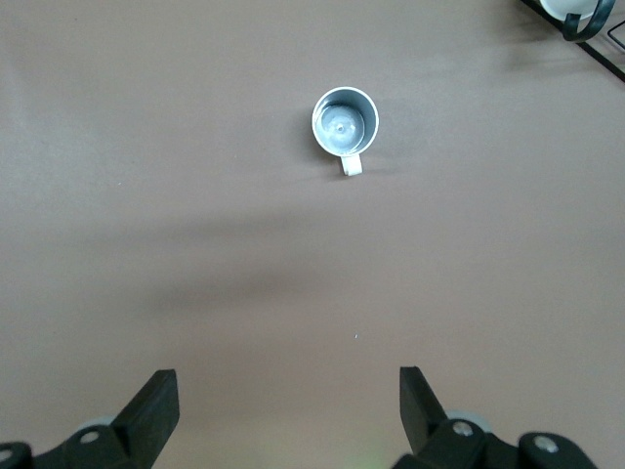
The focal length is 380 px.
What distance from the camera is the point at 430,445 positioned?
0.100 meters

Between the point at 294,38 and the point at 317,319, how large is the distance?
427 mm

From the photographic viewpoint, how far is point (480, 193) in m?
0.574

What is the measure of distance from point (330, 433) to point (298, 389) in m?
0.103

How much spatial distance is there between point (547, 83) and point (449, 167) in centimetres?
18.0

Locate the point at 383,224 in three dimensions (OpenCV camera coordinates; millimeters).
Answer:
(106, -18, 585)

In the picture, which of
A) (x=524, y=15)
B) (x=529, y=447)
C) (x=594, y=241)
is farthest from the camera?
(x=594, y=241)

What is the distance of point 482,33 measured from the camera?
529mm

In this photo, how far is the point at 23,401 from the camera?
2.121 feet

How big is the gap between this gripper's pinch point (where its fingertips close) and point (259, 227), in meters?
0.437

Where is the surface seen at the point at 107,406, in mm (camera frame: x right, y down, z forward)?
(-358, 296, 647)

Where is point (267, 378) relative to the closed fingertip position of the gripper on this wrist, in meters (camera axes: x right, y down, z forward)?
(-0.070, 0.182, 0.475)

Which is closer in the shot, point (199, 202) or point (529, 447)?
point (529, 447)

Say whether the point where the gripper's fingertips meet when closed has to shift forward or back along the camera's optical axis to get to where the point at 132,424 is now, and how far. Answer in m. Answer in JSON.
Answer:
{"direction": "back", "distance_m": 0.049}

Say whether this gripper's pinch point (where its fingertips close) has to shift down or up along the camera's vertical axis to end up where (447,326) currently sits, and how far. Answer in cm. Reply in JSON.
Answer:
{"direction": "down", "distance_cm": 8.9}

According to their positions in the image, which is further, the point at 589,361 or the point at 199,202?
the point at 589,361

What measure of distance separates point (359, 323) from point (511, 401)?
29.9cm

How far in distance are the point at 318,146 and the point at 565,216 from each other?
0.396 metres

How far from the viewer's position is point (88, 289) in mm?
607

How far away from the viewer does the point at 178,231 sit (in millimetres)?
589

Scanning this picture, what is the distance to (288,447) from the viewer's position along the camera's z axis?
665mm

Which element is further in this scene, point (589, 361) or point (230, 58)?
point (589, 361)

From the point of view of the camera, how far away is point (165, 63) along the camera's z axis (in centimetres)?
54.1

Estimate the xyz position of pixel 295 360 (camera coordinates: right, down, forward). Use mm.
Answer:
(-33, 207, 631)

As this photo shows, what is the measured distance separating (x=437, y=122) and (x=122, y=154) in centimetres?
47.2

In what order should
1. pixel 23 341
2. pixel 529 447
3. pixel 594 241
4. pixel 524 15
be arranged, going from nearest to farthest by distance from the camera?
pixel 529 447 < pixel 524 15 < pixel 594 241 < pixel 23 341

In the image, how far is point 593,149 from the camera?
0.559 m
